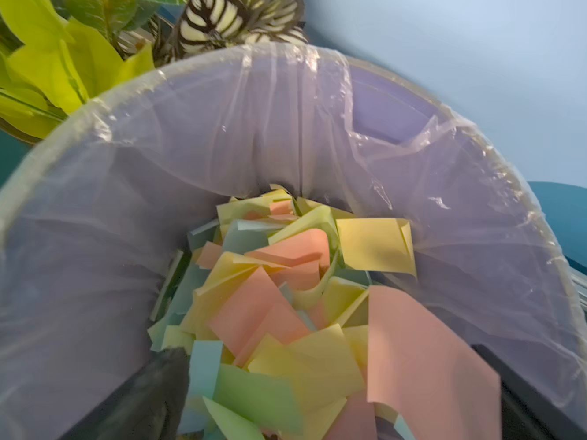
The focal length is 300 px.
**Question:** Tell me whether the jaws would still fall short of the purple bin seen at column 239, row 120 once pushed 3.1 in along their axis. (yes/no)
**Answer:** yes

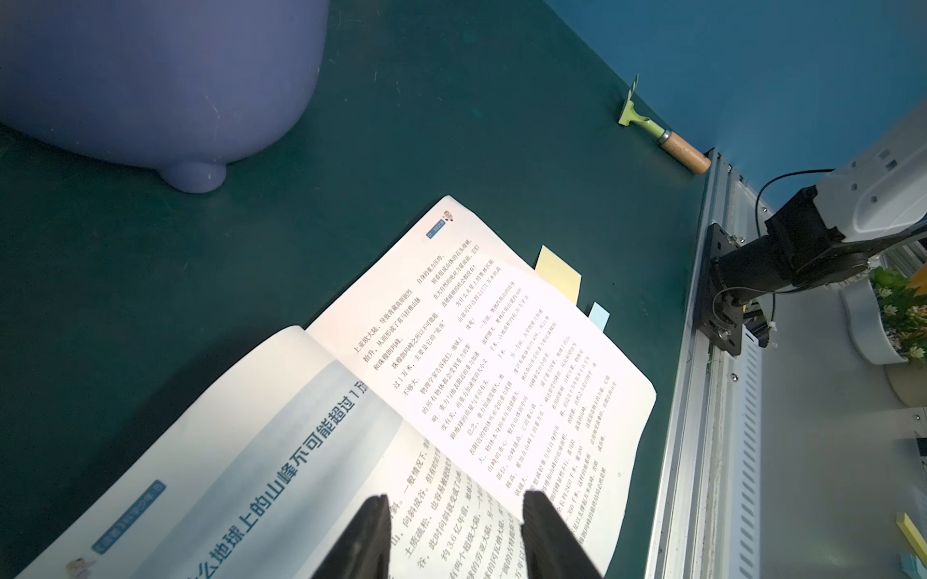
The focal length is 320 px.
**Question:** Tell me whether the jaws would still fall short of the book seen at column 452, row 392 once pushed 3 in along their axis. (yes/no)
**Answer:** yes

